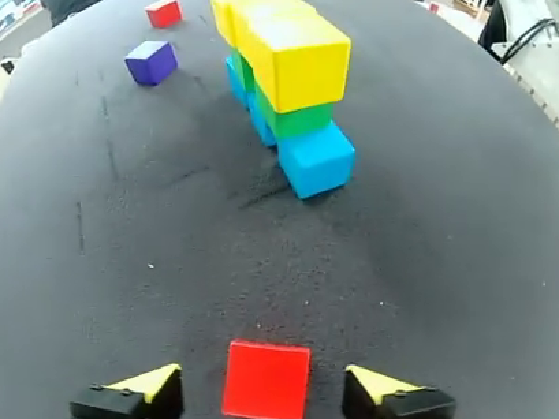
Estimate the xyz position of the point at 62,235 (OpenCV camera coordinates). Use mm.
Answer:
(-146, 11, 154)

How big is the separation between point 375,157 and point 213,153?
102 mm

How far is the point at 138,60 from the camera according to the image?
0.649 feet

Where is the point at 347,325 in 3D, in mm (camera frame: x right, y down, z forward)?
(34, 55, 128)

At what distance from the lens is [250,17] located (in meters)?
0.102

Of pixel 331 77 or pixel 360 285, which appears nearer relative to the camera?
pixel 331 77

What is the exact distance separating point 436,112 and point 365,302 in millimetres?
168

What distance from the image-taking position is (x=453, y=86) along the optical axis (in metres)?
0.224

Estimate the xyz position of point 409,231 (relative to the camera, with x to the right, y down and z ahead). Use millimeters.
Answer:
(73, 10, 151)

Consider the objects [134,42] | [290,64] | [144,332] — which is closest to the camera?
[290,64]

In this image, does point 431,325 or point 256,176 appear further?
point 256,176

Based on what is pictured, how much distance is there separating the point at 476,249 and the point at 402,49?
218mm

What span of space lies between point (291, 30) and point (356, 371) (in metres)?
0.126

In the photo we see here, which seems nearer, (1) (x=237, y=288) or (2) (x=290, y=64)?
(2) (x=290, y=64)

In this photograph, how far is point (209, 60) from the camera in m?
0.235

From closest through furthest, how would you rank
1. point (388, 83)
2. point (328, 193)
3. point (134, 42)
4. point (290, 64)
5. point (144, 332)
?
point (290, 64), point (144, 332), point (328, 193), point (388, 83), point (134, 42)

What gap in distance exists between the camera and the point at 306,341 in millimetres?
124

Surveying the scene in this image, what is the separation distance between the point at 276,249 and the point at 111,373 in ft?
0.369

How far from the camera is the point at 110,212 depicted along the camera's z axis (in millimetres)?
161

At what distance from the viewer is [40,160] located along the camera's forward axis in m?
0.192

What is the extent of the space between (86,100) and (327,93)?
24.6 centimetres

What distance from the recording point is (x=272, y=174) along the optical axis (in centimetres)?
17.0

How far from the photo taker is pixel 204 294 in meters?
0.136
